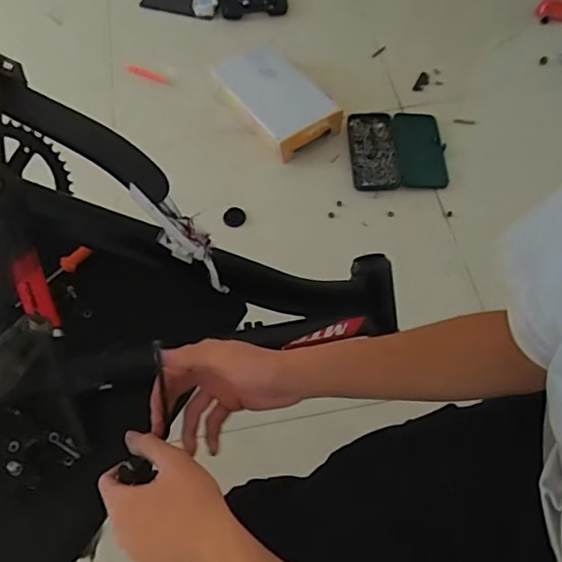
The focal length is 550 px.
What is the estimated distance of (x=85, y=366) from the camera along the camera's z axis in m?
0.668

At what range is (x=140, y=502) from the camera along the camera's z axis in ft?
1.393

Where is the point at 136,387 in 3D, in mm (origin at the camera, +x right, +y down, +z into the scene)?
(-176, 129, 675)

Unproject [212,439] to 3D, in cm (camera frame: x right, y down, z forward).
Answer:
(-6.2, 14.3, 50.0)

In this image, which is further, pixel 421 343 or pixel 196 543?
pixel 421 343

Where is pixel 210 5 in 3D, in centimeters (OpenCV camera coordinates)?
(-21.5, -84.4, 170.1)

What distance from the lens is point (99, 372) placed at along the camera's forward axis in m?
0.673

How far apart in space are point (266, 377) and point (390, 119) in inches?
46.99

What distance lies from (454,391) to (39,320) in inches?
15.63

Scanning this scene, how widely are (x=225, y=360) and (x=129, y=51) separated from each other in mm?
1646

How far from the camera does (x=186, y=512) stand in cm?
42.2

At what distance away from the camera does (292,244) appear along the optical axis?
1.363 m

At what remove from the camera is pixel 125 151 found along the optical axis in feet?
2.165

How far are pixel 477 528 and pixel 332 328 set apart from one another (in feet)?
1.193

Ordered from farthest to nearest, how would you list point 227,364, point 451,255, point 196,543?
1. point 451,255
2. point 227,364
3. point 196,543

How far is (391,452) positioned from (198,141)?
1.073 metres

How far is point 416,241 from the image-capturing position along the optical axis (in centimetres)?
134.4

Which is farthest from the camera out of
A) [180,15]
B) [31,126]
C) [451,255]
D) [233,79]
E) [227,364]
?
[180,15]

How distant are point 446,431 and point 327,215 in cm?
89.1

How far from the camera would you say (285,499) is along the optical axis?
0.547m

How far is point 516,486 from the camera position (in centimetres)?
48.3

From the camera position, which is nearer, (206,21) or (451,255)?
(451,255)

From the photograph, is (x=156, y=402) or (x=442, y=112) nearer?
(x=156, y=402)
